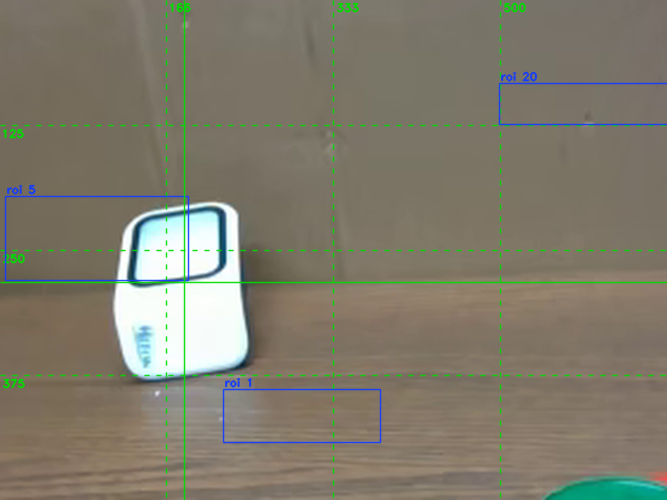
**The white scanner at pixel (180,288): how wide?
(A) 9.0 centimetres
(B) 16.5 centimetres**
A

